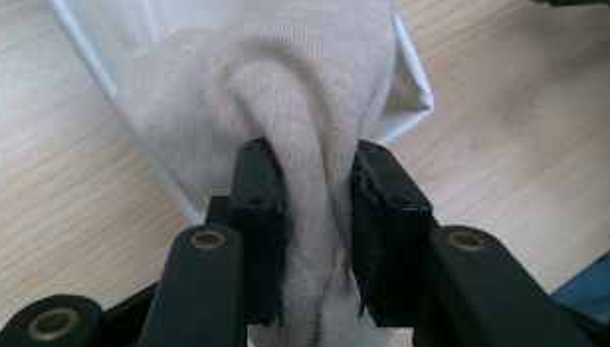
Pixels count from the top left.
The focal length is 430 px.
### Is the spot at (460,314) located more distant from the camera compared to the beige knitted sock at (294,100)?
no

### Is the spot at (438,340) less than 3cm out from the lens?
no

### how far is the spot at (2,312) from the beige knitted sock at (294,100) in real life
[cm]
Roughly 22.0cm.

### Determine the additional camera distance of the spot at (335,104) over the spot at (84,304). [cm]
By about 4.2cm.

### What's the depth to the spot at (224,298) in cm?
It's 6.0cm away.

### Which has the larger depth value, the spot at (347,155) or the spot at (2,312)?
Probably the spot at (2,312).

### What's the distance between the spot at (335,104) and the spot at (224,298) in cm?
5.6cm

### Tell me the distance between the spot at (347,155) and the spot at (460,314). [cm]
That's roughly 4.7cm.

